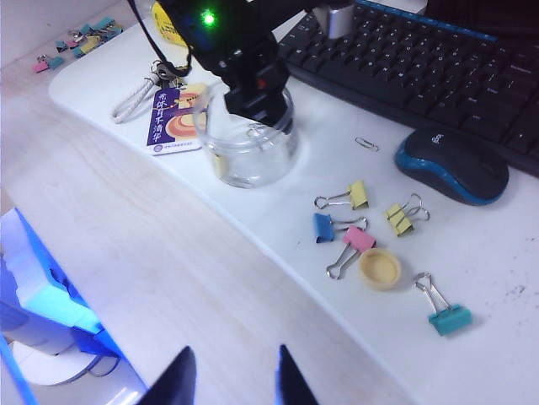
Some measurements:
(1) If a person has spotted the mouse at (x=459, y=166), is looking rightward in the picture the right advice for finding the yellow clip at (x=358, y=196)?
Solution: no
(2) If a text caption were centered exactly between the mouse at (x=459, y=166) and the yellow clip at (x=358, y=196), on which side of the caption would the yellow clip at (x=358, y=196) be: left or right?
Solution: left
